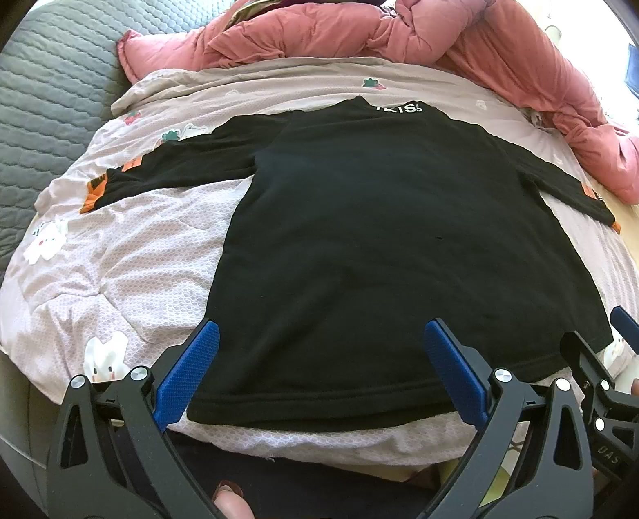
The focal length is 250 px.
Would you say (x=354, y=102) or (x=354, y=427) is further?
(x=354, y=102)

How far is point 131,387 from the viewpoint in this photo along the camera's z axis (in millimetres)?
57

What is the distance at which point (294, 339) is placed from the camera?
162 mm

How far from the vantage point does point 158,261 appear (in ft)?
0.668

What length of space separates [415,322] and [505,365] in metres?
0.092

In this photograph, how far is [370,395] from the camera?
14.2cm

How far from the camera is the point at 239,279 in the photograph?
7.25 inches

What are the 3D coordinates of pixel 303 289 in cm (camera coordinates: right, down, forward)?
(-1.2, 2.2, 18.2)

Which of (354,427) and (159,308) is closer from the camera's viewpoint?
(354,427)

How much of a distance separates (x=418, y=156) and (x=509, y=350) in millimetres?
256

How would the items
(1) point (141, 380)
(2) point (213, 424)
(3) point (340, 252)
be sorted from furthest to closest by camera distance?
1. (3) point (340, 252)
2. (2) point (213, 424)
3. (1) point (141, 380)

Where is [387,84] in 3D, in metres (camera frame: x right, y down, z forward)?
(0.156, -0.398, 0.459)

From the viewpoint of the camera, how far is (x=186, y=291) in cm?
18.0

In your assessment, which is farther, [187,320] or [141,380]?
[187,320]

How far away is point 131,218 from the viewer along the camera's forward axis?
0.231 m

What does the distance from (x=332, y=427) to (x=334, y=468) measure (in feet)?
0.165

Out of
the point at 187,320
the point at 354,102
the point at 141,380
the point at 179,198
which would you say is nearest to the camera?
the point at 141,380

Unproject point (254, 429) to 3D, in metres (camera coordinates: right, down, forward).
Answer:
(-0.043, 0.113, 0.135)

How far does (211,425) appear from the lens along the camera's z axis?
133 mm

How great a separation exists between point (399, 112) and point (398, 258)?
0.312m

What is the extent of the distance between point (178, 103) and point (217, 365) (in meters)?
0.583

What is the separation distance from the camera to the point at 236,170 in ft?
0.950

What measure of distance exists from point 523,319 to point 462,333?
0.073 metres
